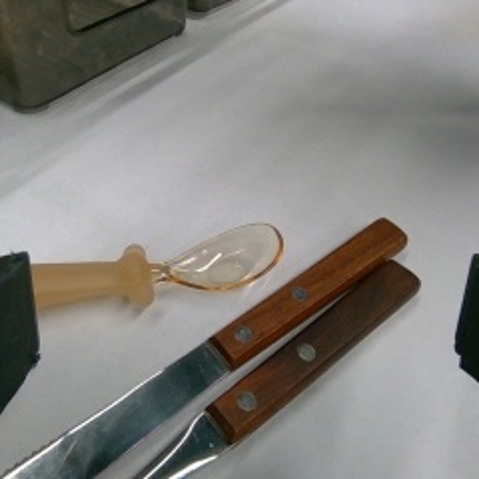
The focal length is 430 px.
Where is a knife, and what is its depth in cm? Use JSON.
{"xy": [250, 404], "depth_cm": 12.8}
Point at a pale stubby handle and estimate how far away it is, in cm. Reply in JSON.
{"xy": [68, 284], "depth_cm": 14.8}
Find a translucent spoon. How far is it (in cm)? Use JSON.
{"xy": [224, 264], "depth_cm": 17.5}
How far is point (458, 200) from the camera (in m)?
0.222
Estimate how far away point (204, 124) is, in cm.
24.1
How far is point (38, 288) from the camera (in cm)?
14.4
